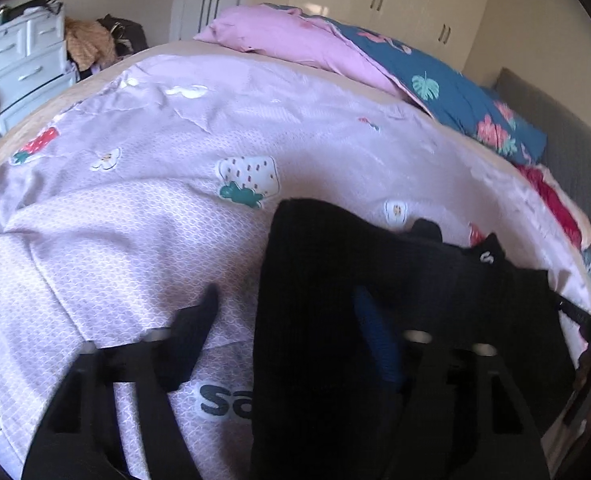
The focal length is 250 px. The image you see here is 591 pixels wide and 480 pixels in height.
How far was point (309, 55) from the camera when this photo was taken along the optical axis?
74.0cm

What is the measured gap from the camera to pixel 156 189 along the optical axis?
0.502ft

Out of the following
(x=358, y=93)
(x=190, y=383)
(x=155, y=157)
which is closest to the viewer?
(x=190, y=383)

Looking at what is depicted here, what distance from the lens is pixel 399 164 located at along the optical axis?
315mm

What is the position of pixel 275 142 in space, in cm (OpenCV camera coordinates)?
(-2.1, -10.9, 25.9)

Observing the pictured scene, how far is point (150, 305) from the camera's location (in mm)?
119

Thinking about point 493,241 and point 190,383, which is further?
point 493,241

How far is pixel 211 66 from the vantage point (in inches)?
13.02

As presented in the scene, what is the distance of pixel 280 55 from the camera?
0.75 metres

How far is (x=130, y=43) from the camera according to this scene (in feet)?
3.36

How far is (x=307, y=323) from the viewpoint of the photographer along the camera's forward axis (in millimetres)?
120

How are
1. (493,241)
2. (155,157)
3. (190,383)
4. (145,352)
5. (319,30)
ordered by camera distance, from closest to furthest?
(145,352), (190,383), (155,157), (493,241), (319,30)

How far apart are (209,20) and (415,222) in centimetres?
313.1

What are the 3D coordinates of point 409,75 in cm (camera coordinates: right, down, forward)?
(43.5, -60.6, 69.8)

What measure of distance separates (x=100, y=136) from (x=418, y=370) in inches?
12.70

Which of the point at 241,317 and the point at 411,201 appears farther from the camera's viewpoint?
the point at 411,201

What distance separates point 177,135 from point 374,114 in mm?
387

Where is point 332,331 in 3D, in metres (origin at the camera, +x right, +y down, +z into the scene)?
(0.019, 0.047, 0.118)

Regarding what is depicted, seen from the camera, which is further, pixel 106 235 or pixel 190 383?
pixel 106 235

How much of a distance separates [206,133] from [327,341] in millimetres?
238

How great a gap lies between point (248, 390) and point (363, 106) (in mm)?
508

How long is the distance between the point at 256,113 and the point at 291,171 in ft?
0.42

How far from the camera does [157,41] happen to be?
1770mm
